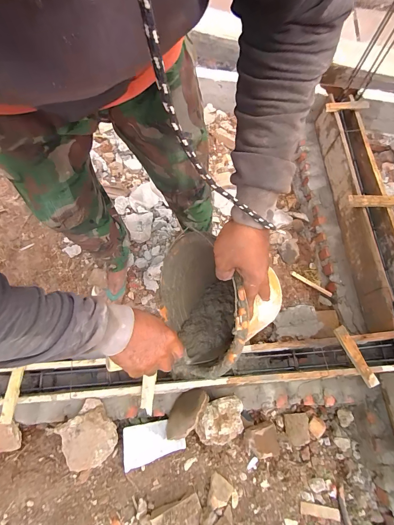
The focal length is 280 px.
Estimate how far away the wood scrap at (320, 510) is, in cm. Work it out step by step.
Opposite edges: (300, 507), (340, 516)
Real span ≈ 13.1 cm
Apparent span = √((340 - 300)² + (516 - 507)²) = 41 px
Depth = focal length · real span / apparent span = 280 · 13.1 / 41 = 89.5 cm
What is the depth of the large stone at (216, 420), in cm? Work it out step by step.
Opposite edges: (222, 397), (222, 445)
Real span ≈ 15.9 cm
Apparent span = 445 - 397 = 48 px
Depth = focal length · real span / apparent span = 280 · 15.9 / 48 = 92.8 cm
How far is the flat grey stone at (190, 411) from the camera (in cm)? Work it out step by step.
Opposite edges: (198, 388), (172, 440)
Real span ≈ 19.0 cm
Apparent span = √((198 - 172)² + (440 - 388)²) = 58 px
Depth = focal length · real span / apparent span = 280 · 19.0 / 58 = 91.7 cm
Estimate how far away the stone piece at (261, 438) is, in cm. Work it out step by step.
Opposite edges: (263, 422), (263, 459)
Real span ≈ 12.8 cm
Apparent span = 459 - 422 = 37 px
Depth = focal length · real span / apparent span = 280 · 12.8 / 37 = 96.9 cm
